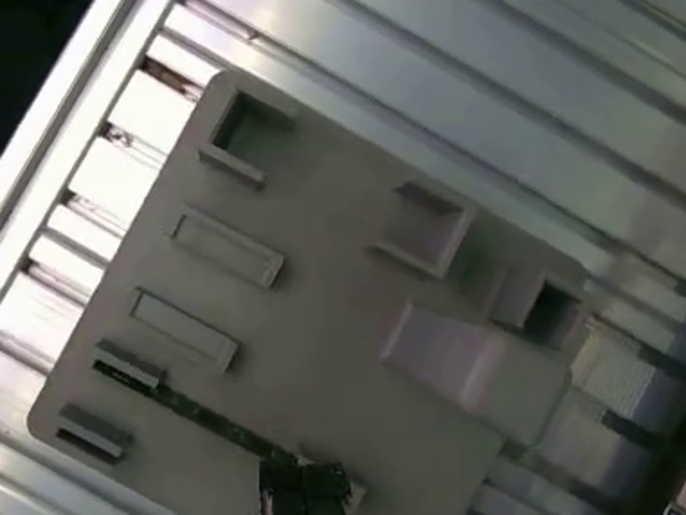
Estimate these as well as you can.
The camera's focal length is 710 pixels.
1. What is the depth value of the spot at <442, 18>?
approximately 37.5 cm
2. At what distance from the camera does the grey tray @ <314, 301> appear?
approximately 36.0 cm
3. Does the spot at <470, 40> sit beyond the 20 cm mark from the camera?
yes
